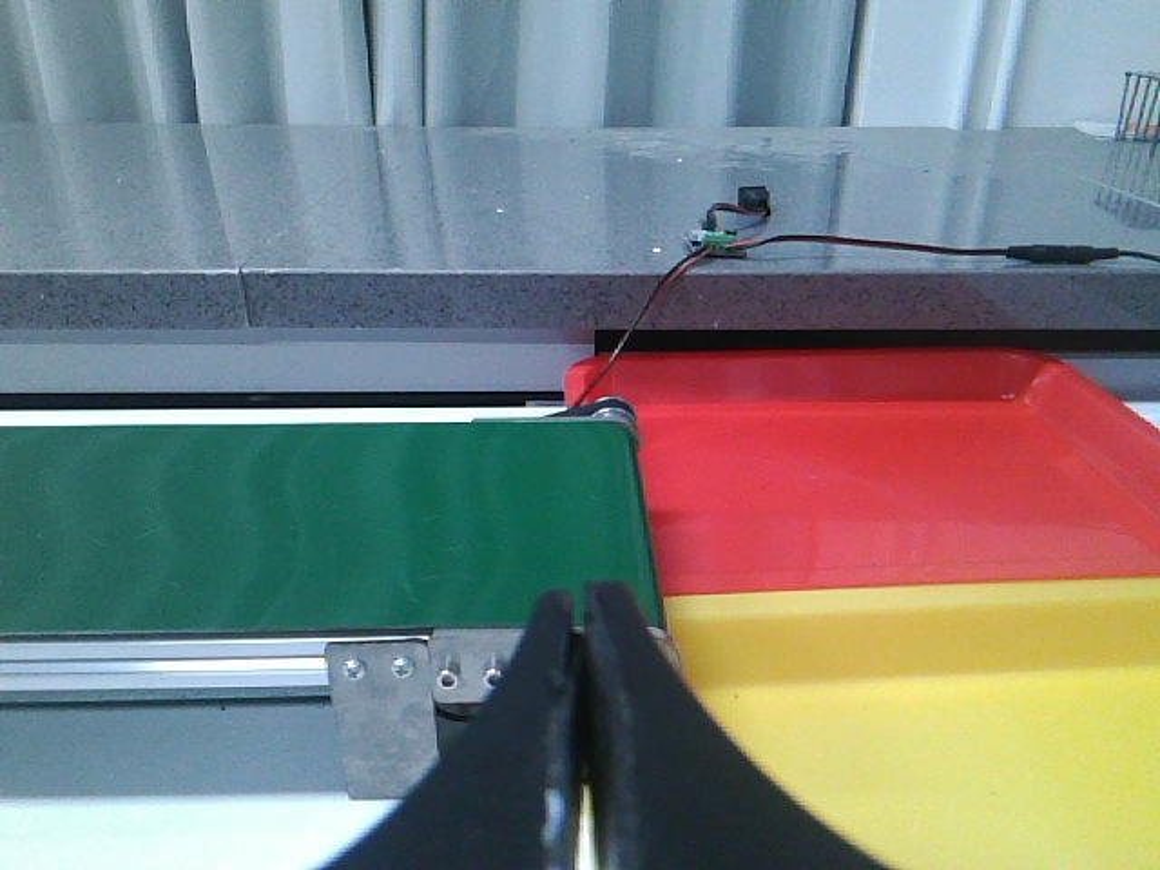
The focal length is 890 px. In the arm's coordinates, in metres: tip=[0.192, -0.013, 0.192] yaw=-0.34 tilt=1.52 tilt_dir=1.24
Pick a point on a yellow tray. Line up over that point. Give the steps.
Yellow tray: at (965, 725)
Where the gripper would land: below the image
Error right in the image ≈ 0.139 m
Error up in the image ≈ 0.174 m
Image right, in the arm's axes = (cos(yaw), sin(yaw)) = (cos(-0.34), sin(-0.34)) = (0.943, -0.333)
Image up, in the arm's axes = (-sin(yaw), cos(yaw)) = (0.333, 0.943)
Move = error right × image right + error up × image up = 0.139 × (0.943, -0.333) + 0.174 × (0.333, 0.943) = (0.189, 0.118) m
New position = tip + move = (0.192, -0.013) + (0.189, 0.118) = (0.381, 0.105) m
Distance to move = √(0.189² + 0.118²) = 0.223 m
Lined up before the move (within 0.02 m)? 0.223 ≥ 0.02, so no
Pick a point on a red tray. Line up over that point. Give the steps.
Red tray: at (811, 470)
Where the gripper would land: below the image
Error right in the image ≈ 0.126 m
Error up in the image ≈ 0.372 m
Image right, in the arm's axes = (cos(yaw), sin(yaw)) = (cos(-0.34), sin(-0.34)) = (0.943, -0.333)
Image up, in the arm's axes = (-sin(yaw), cos(yaw)) = (0.333, 0.943)
Move = error right × image right + error up × image up = 0.126 × (0.943, -0.333) + 0.372 × (0.333, 0.943) = (0.243, 0.309) m
New position = tip + move = (0.192, -0.013) + (0.243, 0.309) = (0.435, 0.296) m
Distance to move = √(0.243² + 0.309²) = 0.393 m
Lined up before the move (within 0.02 m)? 0.393 ≥ 0.02, so no
